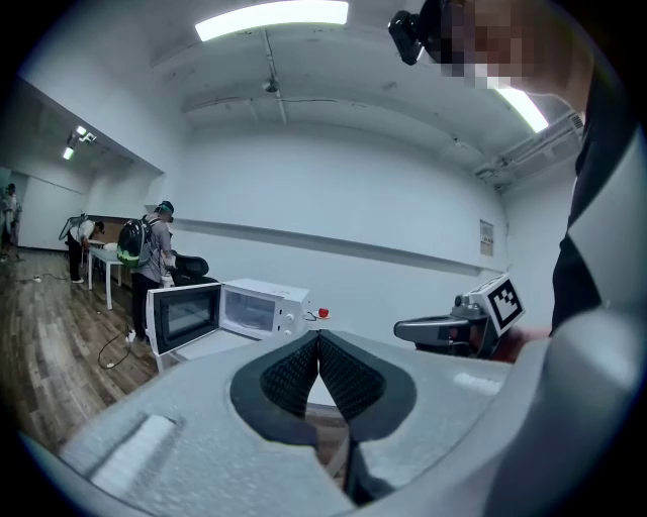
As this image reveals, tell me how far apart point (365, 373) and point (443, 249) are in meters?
2.337

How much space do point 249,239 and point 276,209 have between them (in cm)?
53.1

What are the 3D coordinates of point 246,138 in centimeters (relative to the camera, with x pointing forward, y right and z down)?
(178.7, -109.5, -172.0)

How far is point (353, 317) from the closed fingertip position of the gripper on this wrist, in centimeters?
185.6

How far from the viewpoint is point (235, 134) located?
179.1 centimetres

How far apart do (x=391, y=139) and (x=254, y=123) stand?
82.32 inches

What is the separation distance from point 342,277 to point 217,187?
2036 mm

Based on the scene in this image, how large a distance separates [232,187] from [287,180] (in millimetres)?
756

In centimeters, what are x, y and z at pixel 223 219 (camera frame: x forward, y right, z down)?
(172.6, -122.9, -45.9)

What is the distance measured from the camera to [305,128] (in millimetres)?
1804

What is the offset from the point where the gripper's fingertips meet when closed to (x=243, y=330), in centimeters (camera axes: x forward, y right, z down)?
(56.8, -40.0, 32.6)

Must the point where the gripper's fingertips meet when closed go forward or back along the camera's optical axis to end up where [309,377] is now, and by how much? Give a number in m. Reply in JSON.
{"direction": "back", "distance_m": 0.026}

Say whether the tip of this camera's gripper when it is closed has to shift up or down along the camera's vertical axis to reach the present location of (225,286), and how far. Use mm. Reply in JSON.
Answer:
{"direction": "down", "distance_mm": 101}

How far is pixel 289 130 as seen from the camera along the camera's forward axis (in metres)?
1.799

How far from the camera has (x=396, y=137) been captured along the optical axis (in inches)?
70.26

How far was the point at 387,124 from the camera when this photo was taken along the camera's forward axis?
5.263 ft

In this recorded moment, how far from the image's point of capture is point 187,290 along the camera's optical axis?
0.483 metres

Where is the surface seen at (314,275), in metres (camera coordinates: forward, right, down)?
(1.812, -0.072, 0.233)

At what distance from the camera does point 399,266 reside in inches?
71.38

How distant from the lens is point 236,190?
1.743m

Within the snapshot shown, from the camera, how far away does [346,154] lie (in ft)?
5.838

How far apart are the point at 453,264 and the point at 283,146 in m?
2.901
